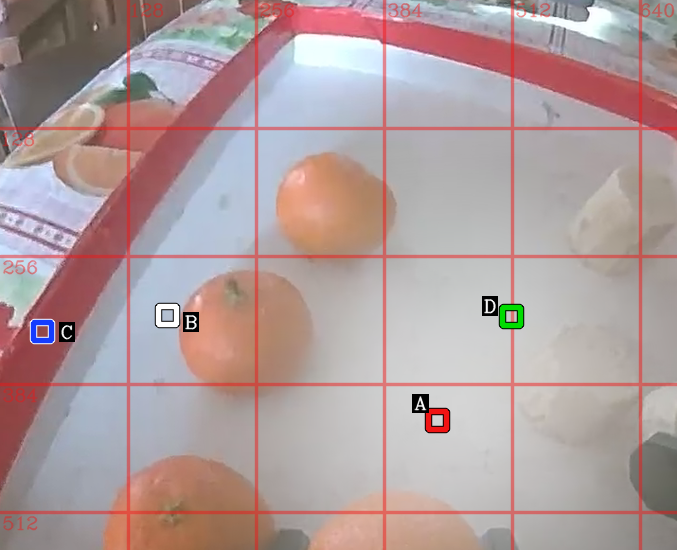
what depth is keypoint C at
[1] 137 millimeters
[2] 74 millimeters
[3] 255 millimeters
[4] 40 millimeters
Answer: 1
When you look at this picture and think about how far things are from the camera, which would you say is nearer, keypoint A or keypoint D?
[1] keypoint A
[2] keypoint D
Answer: 1
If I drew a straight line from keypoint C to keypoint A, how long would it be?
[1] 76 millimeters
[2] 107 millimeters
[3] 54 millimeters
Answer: 2
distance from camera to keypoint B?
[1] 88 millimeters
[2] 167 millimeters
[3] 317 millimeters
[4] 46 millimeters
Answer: 2
